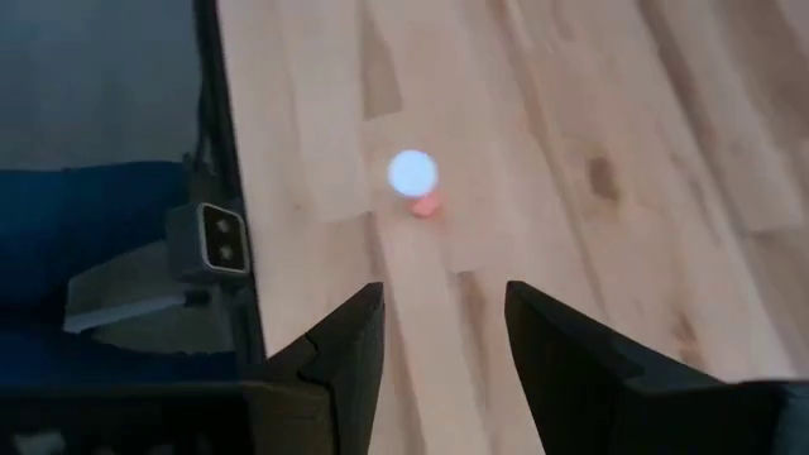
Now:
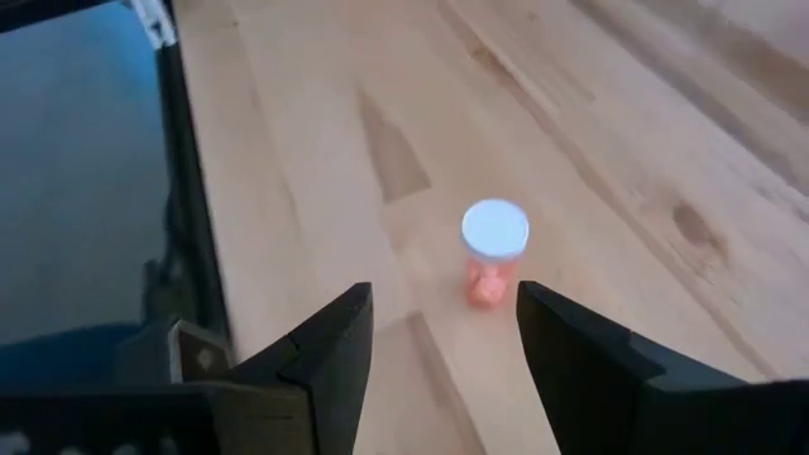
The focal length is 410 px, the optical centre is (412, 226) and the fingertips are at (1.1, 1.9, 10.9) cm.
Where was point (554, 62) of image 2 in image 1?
out of view
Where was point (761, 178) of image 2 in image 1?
[680, 145]
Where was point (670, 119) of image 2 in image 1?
[630, 72]
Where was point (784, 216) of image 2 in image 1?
[679, 182]
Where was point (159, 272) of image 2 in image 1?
[193, 159]
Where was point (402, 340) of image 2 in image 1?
[356, 232]
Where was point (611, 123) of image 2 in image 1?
[575, 68]
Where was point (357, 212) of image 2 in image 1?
[341, 125]
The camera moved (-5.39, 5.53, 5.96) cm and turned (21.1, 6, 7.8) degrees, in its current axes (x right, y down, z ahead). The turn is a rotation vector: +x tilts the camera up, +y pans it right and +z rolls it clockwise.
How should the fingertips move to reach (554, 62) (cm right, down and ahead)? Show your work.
In image 1: out of view, so can't triangulate
Estimated depth ~ 29.9 cm
Right of the camera ~ 10.5 cm
Down from the camera ~ -12.1 cm
From the fingertips = (right, down, depth) - fingertips = (10.5, -12.1, 29.9) - (1.1, 1.9, 10.9) = (9.4, -14.0, 19.0) cm
Between the fingers? no
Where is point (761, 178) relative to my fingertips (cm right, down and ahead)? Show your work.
In image 1: (680, 145)
Lens distortion: small
With the camera's turn undone = (680, 145) rotated by (-21.1, -6, -7.8) degrees = (616, 267)
Shift in x = 616 - 761 = -145 px
Pixels from centre = 616 - 412 = 204 px
Depth = (focal length * move right - pixels from centre * move ahead) / shift = (410 * (-5.39) - 204 * 5.96) / (-145) = (-2209.9 - 1215.84) / (-145) = -3425.74 / (-145) = 23.6 cm
Right of the camera ~ 20.4 cm
Down from the camera ~ -2.8 cm
From the fingertips = (right, down, depth) - fingertips = (20.4, -2.8, 23.6) - (1.1, 1.9, 10.9) = (19.3, -4.7, 12.7) cm
Between the fingers? no
